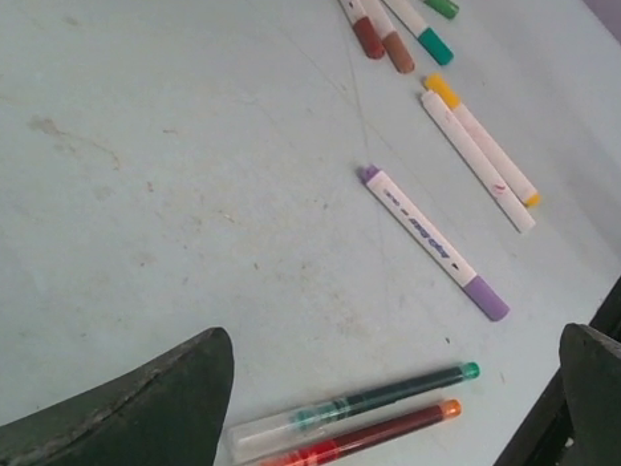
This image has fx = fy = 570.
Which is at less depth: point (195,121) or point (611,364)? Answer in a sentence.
Point (611,364) is closer.
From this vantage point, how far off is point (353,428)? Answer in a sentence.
That's 267 millimetres.
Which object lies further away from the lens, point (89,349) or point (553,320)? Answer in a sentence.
Point (553,320) sits farther back.
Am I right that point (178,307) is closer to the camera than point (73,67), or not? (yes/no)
Yes
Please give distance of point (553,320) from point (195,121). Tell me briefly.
254 millimetres or so.
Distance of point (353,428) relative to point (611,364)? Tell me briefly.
Around 180 millimetres, point to point.
